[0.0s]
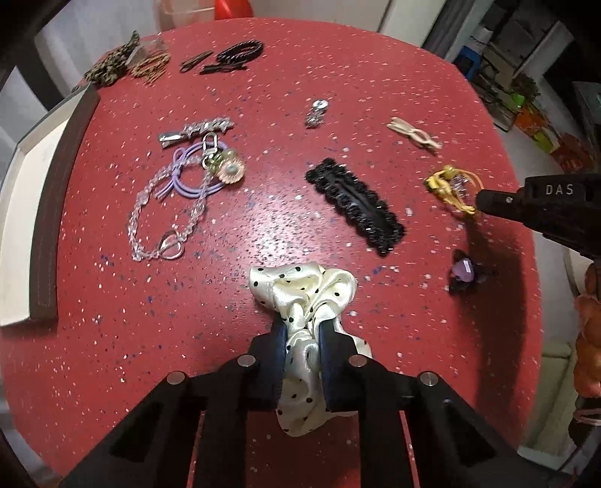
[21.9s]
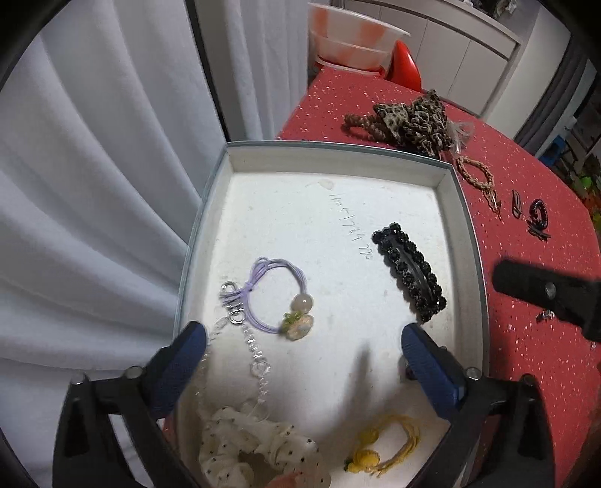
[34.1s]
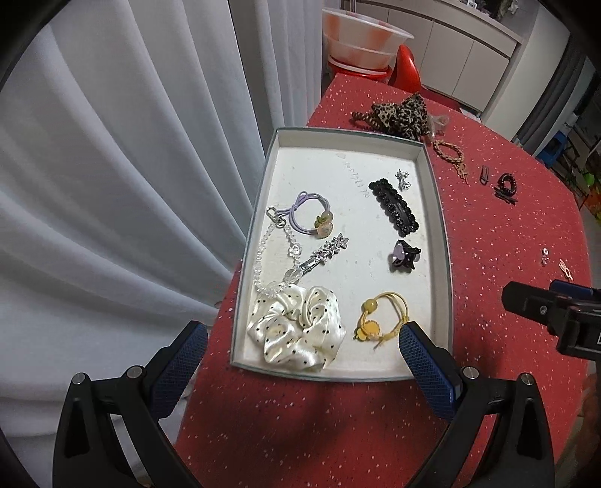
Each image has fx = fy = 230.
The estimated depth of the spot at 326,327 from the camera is 18.8 cm.
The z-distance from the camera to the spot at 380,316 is 22.4 cm.
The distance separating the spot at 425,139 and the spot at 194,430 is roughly 53.6 cm.
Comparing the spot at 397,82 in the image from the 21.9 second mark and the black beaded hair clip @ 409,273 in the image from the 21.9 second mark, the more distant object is the spot at 397,82 in the image from the 21.9 second mark.
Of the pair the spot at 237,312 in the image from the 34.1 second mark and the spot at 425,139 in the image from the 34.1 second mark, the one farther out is the spot at 425,139 in the image from the 34.1 second mark.
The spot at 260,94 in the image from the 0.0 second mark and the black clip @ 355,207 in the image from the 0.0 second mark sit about 14.4 cm from each other.
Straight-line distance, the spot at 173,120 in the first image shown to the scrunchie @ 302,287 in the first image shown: 19.2 cm.
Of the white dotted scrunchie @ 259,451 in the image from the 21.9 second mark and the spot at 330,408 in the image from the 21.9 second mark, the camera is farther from the spot at 330,408 in the image from the 21.9 second mark.
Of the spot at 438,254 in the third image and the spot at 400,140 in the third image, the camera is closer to the spot at 438,254 in the third image.
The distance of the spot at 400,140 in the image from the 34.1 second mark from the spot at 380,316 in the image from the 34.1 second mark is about 23.3 cm.
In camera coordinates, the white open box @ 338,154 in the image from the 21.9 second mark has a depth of 18.3 cm.
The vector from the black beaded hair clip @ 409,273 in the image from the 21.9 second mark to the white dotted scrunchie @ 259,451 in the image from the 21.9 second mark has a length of 16.2 cm.
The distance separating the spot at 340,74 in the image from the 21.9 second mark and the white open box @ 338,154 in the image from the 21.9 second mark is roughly 24.4 cm.
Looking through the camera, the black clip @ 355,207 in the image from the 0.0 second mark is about 15.4 cm away.
